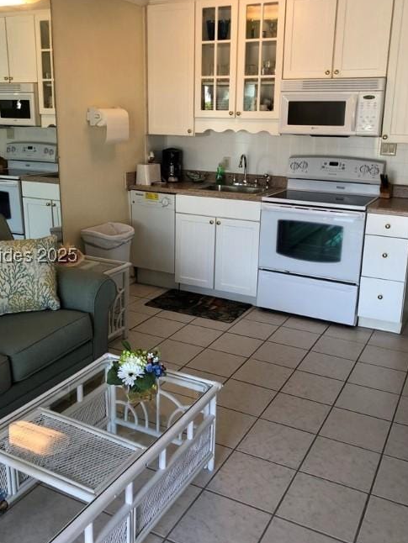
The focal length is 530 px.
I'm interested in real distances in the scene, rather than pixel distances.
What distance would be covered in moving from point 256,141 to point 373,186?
1.06 meters

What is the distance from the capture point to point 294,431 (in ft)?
8.50

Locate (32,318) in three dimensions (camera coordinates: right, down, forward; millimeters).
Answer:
(-856, 237, 2622)

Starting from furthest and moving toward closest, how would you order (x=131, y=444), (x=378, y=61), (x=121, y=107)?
(x=121, y=107)
(x=378, y=61)
(x=131, y=444)

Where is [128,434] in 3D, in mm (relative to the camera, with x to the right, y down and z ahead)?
(-343, 741, 2396)

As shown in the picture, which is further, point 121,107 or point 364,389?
point 121,107

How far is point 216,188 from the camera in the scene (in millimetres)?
4438

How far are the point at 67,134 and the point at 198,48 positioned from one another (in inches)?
51.0

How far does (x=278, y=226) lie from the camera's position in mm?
3853

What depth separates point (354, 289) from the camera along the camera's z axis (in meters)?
3.67

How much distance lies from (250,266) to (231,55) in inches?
64.3

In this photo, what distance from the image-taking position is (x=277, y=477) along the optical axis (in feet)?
7.44

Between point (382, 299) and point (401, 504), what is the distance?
5.72 ft

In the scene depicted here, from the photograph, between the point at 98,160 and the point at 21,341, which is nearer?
the point at 21,341

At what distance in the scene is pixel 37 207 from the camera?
11.4 ft

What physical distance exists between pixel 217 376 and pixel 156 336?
0.67 m

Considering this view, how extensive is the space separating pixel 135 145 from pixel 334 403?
2.75 metres

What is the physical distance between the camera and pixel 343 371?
126 inches

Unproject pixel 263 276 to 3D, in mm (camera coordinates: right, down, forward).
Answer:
(455, 41, 4004)

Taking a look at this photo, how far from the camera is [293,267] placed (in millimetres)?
3868

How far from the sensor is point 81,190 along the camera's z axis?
3907 millimetres

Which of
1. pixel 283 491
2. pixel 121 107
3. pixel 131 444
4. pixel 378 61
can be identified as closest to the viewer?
pixel 131 444

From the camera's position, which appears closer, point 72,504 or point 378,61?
point 72,504
